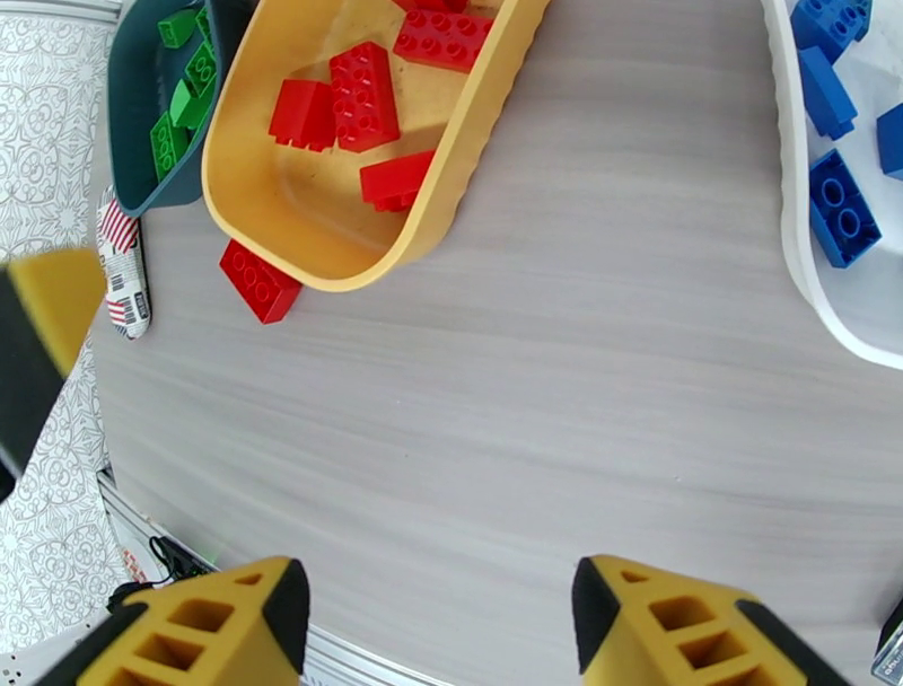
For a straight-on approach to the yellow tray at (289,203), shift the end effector 0.107 meters left and 0.036 meters up.
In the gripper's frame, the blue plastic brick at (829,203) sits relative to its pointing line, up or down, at 0.074 meters up.
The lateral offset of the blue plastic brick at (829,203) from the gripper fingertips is 0.172 meters right.
